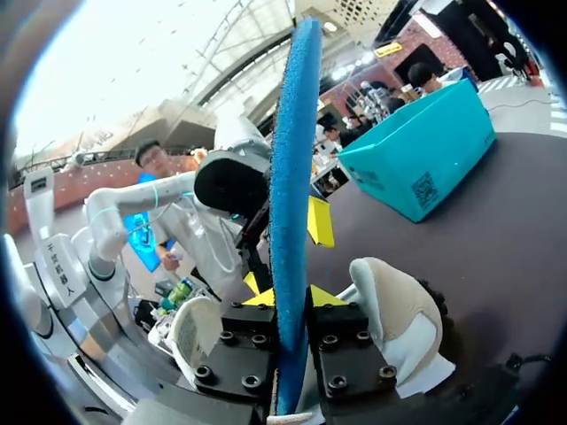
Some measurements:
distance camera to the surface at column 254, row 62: 4.39 meters
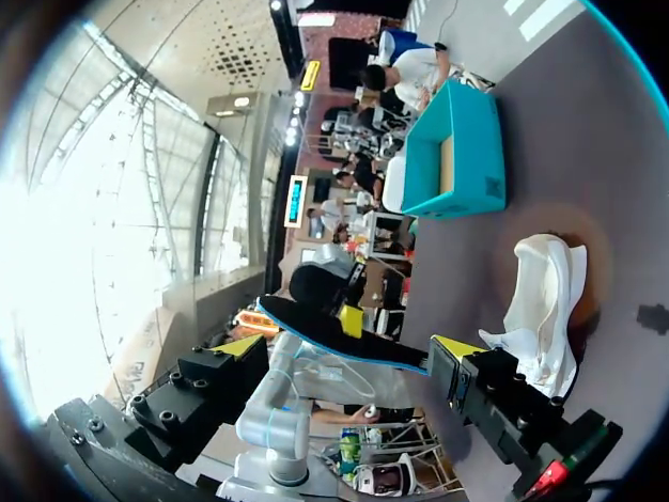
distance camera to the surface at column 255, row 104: 5.30 meters
